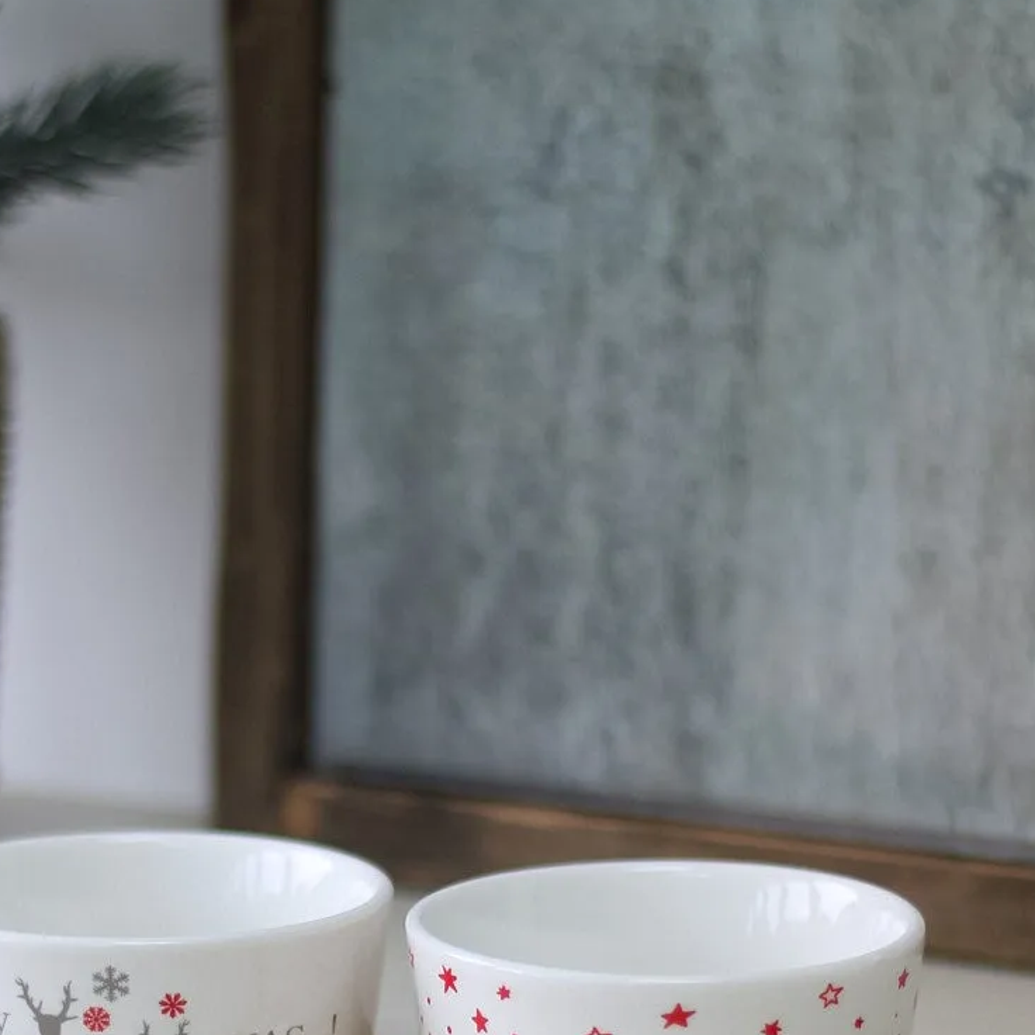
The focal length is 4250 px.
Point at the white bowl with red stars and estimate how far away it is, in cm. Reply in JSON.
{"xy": [665, 1025], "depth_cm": 86.9}
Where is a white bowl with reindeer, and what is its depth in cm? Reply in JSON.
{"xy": [139, 985], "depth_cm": 90.3}
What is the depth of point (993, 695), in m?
1.081
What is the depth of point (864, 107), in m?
1.064
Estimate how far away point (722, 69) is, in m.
1.080
